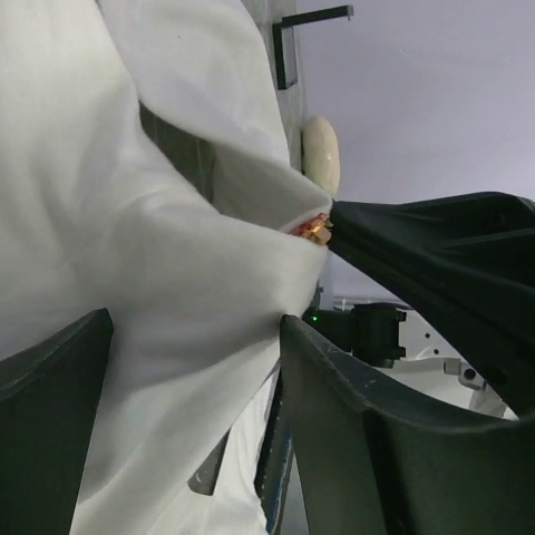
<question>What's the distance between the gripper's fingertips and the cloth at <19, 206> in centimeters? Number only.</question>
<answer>6.7</answer>
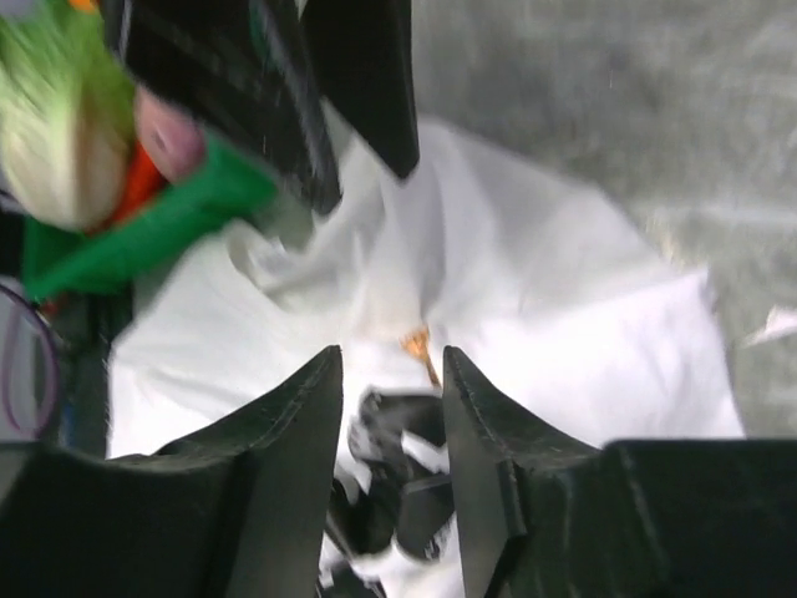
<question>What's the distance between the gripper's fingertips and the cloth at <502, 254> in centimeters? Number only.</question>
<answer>11.5</answer>
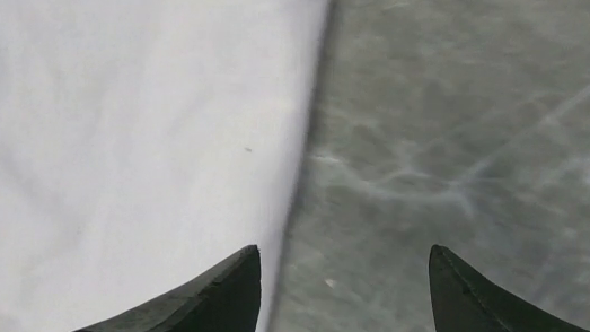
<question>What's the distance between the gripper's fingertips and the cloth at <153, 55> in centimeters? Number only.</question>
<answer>11.1</answer>
